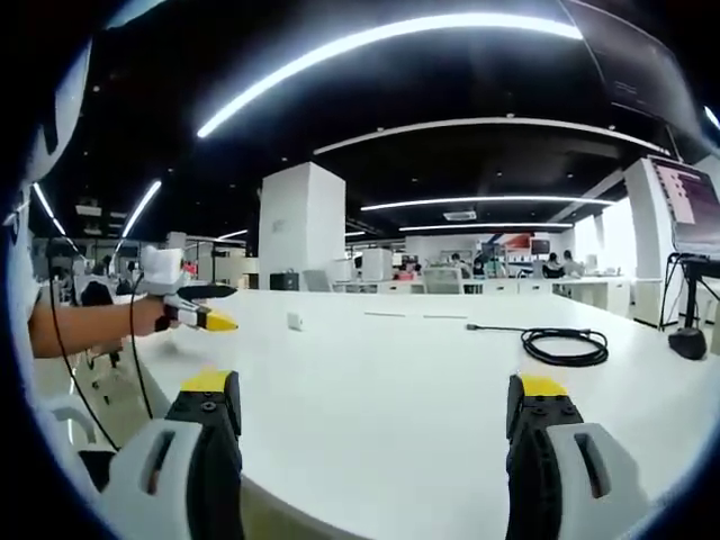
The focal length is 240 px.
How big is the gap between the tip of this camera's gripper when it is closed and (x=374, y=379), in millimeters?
140

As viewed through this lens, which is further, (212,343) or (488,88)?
(488,88)

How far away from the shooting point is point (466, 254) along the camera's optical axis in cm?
550.8

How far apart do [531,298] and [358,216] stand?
202.38 inches

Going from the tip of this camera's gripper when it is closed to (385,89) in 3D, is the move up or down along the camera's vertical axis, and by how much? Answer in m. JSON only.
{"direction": "up", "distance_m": 2.022}

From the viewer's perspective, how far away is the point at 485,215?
535.6cm

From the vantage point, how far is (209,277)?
5.63 metres

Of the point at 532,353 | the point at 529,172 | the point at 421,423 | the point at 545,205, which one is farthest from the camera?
the point at 545,205

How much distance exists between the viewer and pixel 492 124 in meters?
2.37

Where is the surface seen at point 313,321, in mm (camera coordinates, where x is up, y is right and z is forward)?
(-122, -153, 593)

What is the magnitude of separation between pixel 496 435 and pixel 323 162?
405.3 cm

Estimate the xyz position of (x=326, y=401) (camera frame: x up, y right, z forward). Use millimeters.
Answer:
(-121, -44, 201)

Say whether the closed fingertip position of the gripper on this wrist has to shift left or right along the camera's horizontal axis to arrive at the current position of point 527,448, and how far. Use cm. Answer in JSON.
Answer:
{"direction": "right", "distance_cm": 3.7}

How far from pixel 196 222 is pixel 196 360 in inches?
267.86

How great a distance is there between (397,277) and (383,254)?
0.57 meters

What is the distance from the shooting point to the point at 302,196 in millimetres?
3243

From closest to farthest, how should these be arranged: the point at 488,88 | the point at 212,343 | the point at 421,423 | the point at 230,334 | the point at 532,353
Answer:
the point at 421,423
the point at 532,353
the point at 212,343
the point at 230,334
the point at 488,88

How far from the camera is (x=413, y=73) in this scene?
67.14 inches

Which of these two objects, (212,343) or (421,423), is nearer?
(421,423)

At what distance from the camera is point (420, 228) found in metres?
5.57

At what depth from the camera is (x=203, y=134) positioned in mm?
1942

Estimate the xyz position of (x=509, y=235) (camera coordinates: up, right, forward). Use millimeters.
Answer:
(997, 3552, 5398)

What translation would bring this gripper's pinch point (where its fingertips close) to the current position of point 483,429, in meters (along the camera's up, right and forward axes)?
(-0.064, 0.074, 0.011)

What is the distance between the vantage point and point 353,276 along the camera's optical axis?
309.8cm

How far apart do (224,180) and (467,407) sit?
474.4 centimetres

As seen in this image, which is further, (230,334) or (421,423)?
(230,334)

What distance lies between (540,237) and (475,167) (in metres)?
3.35
